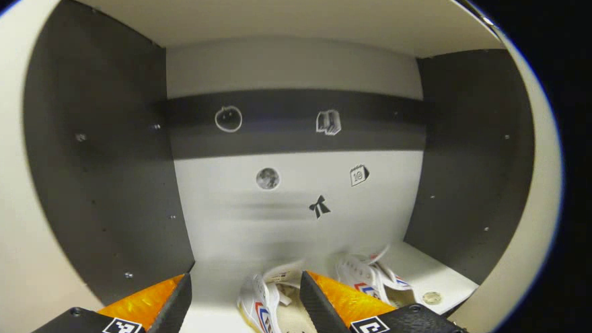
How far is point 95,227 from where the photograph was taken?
0.358ft

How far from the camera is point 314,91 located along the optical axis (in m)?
0.33

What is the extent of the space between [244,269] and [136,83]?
391 mm

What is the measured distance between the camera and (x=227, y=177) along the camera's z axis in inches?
13.39

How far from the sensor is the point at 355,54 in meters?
0.33

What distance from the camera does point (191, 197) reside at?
0.34m

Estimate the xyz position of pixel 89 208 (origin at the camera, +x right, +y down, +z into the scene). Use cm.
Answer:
(-15.8, 3.4, 10.7)

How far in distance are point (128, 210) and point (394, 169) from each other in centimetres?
44.1

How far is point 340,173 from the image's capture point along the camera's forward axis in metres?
0.38

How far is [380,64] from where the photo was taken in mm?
344

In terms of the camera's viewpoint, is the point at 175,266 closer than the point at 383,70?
Yes

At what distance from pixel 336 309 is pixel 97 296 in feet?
0.57

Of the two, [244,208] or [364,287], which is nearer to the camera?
[364,287]

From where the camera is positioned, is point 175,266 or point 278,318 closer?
point 278,318

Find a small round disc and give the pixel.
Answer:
[432, 298]

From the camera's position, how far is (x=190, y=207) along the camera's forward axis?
34.0 centimetres

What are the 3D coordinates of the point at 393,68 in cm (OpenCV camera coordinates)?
(20.2, -21.8, 35.1)

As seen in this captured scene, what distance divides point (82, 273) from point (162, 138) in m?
0.24
